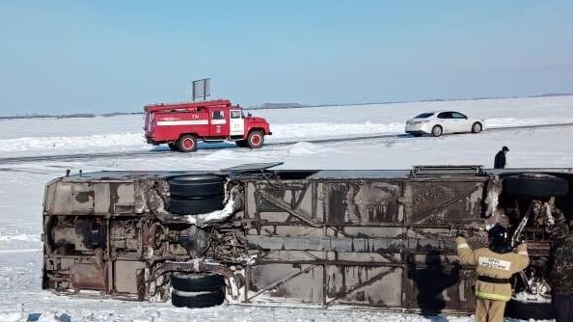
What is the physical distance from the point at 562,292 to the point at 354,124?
137 feet

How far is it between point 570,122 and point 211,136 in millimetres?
26974

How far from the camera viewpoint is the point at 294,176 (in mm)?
9406

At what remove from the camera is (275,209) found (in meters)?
8.36

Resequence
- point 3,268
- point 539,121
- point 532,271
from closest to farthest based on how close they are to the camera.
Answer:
point 532,271 → point 3,268 → point 539,121

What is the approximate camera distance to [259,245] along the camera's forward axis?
835 centimetres

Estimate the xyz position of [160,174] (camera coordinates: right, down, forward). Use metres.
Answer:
(-2.01, 0.21, 9.23)

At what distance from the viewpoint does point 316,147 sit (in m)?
27.8

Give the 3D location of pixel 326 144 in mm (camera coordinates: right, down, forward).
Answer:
(2067, -867, 29844)

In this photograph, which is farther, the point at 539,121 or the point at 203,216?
the point at 539,121

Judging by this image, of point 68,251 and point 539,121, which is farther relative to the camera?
point 539,121

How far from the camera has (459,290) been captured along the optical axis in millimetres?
7695

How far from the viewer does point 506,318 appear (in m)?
7.46

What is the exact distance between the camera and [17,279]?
9810 millimetres

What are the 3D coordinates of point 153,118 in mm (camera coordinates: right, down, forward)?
(-6225, -2011, 27081)

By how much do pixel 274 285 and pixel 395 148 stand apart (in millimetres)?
20238

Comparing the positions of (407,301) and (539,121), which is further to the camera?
(539,121)

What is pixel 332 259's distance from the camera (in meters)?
8.09

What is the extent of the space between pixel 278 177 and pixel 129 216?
2.32m

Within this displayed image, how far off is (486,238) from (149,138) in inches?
859

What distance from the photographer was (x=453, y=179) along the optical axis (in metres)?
7.87

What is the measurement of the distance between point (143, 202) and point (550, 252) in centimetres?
550

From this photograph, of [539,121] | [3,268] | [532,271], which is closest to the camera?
[532,271]
